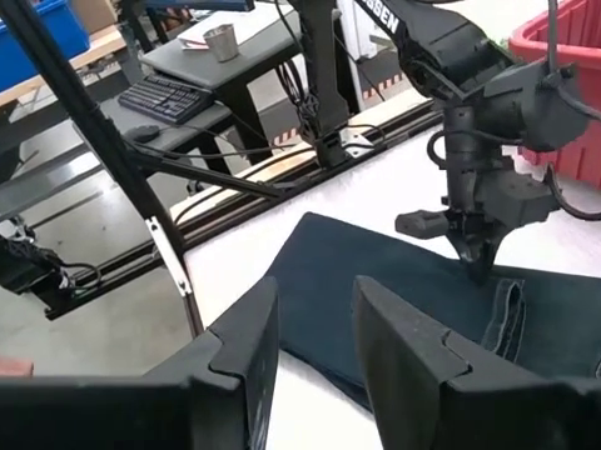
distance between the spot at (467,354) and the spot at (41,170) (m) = 3.08
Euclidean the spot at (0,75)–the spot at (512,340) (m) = 2.10
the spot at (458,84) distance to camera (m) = 0.41
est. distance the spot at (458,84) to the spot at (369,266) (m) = 0.30
